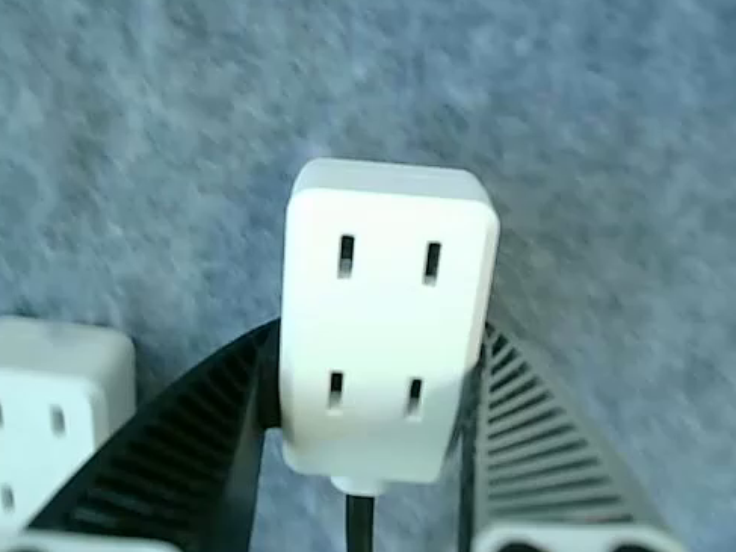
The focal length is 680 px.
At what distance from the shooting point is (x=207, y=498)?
0.089 m

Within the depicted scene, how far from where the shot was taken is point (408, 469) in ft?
0.399

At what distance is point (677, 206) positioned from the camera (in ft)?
0.445

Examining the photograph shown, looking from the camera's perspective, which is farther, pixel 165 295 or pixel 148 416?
pixel 165 295

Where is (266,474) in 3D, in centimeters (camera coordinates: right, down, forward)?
(-2.5, 4.9, 17.1)

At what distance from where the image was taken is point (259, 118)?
5.21 inches

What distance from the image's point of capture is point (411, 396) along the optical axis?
11.8cm

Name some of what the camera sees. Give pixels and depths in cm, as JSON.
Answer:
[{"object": "socket", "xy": [386, 292], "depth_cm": 10.8}]

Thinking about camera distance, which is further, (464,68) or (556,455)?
(464,68)

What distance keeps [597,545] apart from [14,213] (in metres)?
0.127

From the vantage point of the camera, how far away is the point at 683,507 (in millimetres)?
169

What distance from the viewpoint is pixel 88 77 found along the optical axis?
0.130 metres

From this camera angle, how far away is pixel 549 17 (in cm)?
12.4

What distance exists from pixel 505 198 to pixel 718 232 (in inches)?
1.65

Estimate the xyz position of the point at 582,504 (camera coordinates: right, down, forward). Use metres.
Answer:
(0.026, 0.028, 0.087)

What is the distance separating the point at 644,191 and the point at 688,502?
0.081m

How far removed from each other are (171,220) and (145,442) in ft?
0.194

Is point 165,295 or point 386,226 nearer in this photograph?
point 386,226
